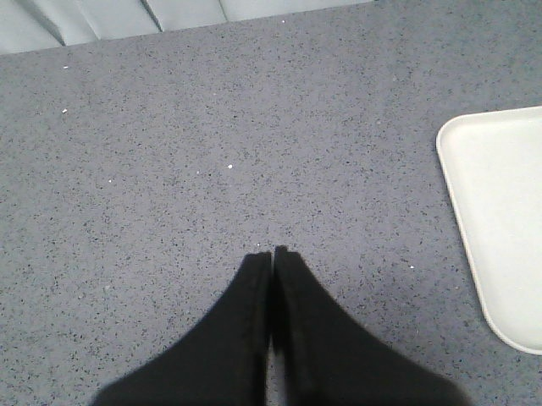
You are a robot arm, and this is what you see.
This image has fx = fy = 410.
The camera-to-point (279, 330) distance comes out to 9.8cm.
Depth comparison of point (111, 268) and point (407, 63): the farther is point (407, 63).
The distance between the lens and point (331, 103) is 46.1cm.
